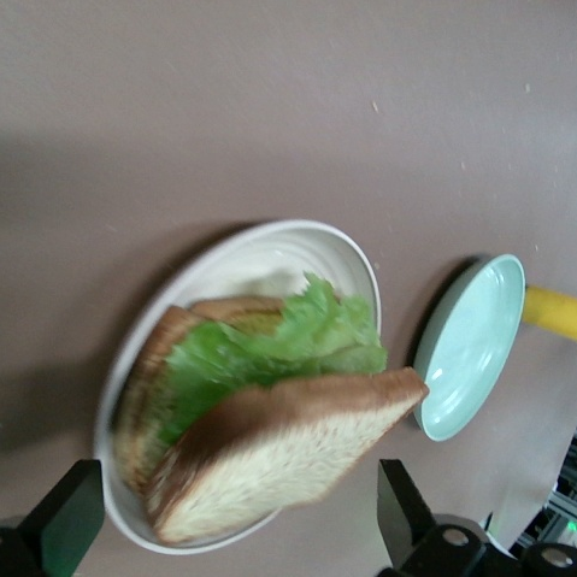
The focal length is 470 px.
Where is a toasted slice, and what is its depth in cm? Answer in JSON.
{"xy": [271, 449], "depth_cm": 18.7}
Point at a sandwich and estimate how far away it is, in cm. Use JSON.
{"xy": [255, 399], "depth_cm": 19.2}
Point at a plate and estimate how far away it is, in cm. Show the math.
Pixel: (466, 341)
Edges: (425, 433), (506, 254)
Apparent size = √((506 - 425)² + (433 - 254)²) = 196 px
True size ≈ 19.5 cm
Distance from the camera = focal length · true size / apparent size = 470 · 19.5 / 196 = 46.8 cm
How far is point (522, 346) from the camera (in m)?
0.676
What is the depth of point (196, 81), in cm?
20.4
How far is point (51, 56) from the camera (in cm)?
16.4
